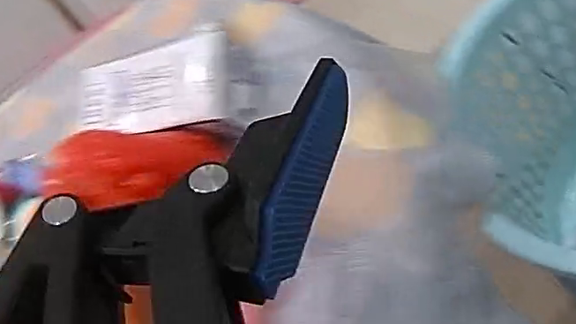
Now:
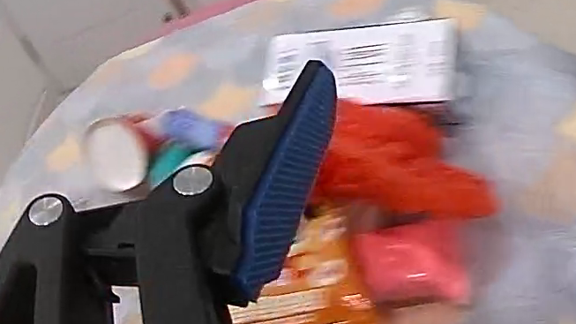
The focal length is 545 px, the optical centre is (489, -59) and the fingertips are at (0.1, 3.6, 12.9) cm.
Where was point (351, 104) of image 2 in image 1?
[119, 136]
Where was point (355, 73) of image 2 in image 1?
[146, 98]
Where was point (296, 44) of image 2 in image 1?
[100, 77]
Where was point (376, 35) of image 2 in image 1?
[160, 57]
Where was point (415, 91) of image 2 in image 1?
[190, 111]
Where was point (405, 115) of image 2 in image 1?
[175, 139]
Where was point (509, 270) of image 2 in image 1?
[295, 294]
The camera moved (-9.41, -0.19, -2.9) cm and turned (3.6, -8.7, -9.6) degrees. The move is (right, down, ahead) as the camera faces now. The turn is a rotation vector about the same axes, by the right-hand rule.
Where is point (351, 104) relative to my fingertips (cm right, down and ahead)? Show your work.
Same point in image 1: (119, 136)
Lens distortion: too large to triangulate
Depth ≈ 25.8 cm
Right of the camera ≈ -6.9 cm
Down from the camera ≈ 8.2 cm
From the fingertips = (right, down, depth) - fingertips = (-6.9, 8.2, 25.8) - (0.1, 3.6, 12.9) = (-7.0, 4.6, 12.9) cm
Would the fingertips close on that exact spot? no
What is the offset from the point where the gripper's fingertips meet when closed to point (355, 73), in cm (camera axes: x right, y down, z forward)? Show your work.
Same point in image 1: (146, 98)
Lens distortion: too large to triangulate
Depth ≈ 31.9 cm
Right of the camera ≈ -8.1 cm
Down from the camera ≈ 8.1 cm
From the fingertips = (right, down, depth) - fingertips = (-8.1, 8.1, 31.9) - (0.1, 3.6, 12.9) = (-8.2, 4.5, 19.0) cm
Would the fingertips close on that exact spot? no
